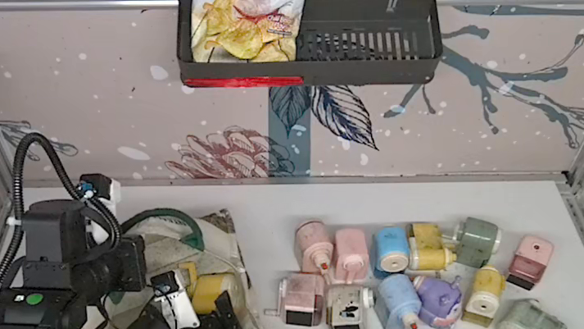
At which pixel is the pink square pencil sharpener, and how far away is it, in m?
(529, 259), 1.034 m
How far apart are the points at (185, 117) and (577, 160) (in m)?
0.813
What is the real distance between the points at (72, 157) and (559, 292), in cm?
97.5
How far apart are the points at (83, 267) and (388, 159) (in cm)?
75.8
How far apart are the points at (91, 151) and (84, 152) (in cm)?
1.4
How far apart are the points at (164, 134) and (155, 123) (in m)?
0.035
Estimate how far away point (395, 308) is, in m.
0.951
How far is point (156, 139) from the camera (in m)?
1.209
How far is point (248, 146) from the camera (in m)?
1.226
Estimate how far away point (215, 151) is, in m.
1.230
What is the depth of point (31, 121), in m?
1.173
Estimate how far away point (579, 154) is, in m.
1.224
